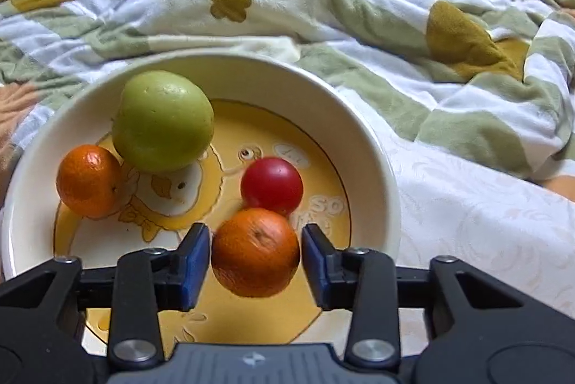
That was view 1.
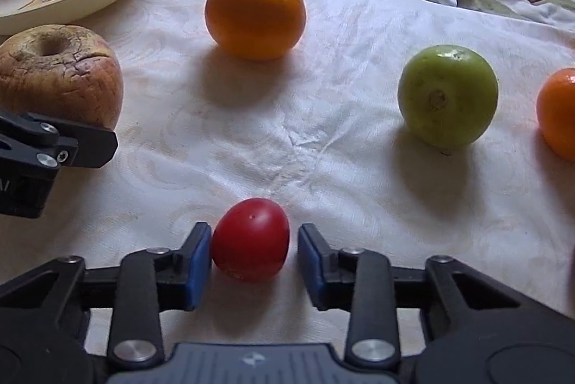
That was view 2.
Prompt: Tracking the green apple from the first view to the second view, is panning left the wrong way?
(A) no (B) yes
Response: (B) yes

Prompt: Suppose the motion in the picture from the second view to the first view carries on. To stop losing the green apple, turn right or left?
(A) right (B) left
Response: (B) left

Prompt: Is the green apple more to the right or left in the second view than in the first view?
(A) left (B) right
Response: (B) right

